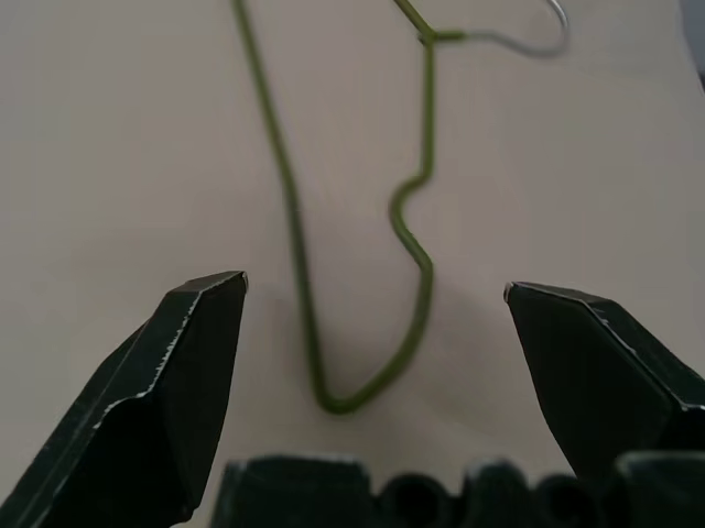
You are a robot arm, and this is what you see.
### Which is nearer to us in this shot, the spot at column 540, row 374 or the spot at column 432, row 270?
the spot at column 540, row 374

### What is the distance between the camera and the spot at column 336, row 308?
0.152 m

### If I'm looking through this camera, how far away is the spot at column 613, row 329?
0.067 m

### How far does the spot at column 593, row 304 lie from the point of view of this shot?
0.072 m

